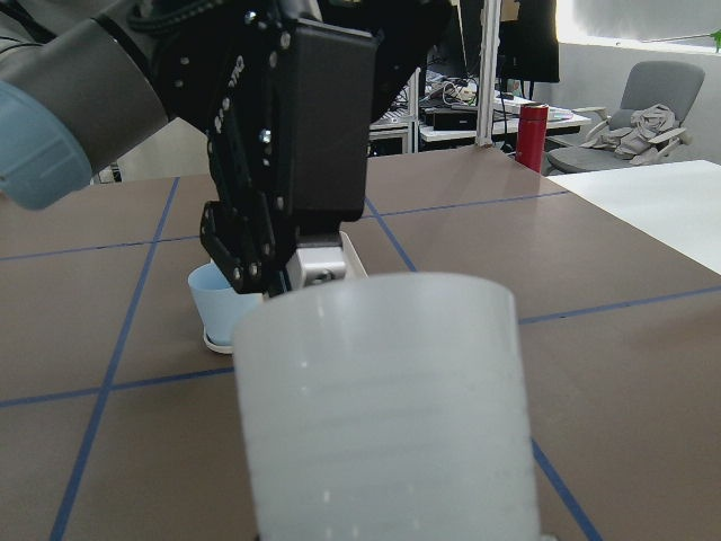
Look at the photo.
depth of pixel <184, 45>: 23.4 cm
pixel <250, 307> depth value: 60.3 cm
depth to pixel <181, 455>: 47.1 cm
